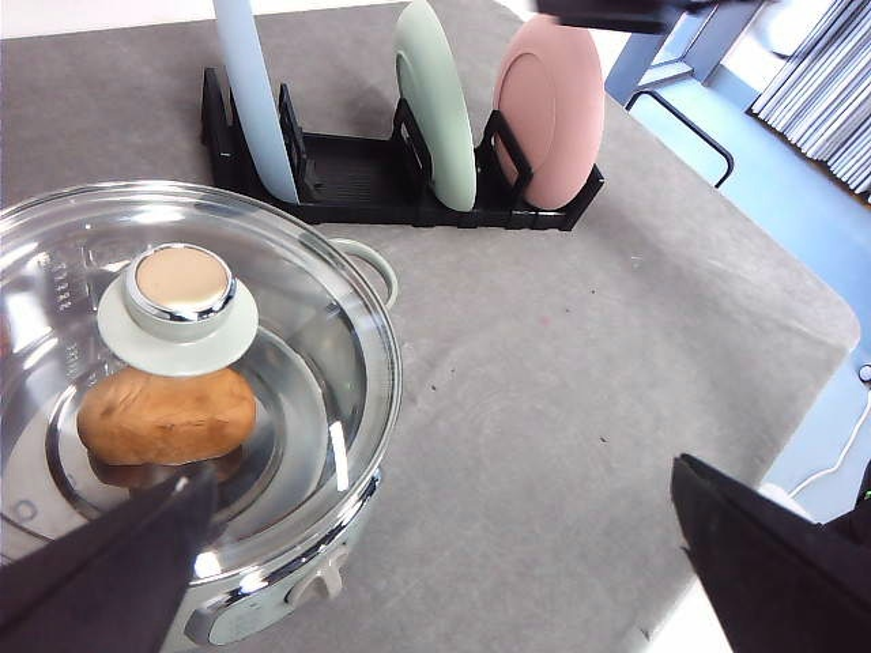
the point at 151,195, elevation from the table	139 mm
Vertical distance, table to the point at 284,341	51 mm
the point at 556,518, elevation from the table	0 mm
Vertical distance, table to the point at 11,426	51 mm
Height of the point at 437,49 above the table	181 mm
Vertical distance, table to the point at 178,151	0 mm
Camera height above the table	432 mm
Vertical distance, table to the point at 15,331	98 mm
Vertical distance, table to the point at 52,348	65 mm
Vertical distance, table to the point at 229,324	177 mm
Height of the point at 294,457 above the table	35 mm
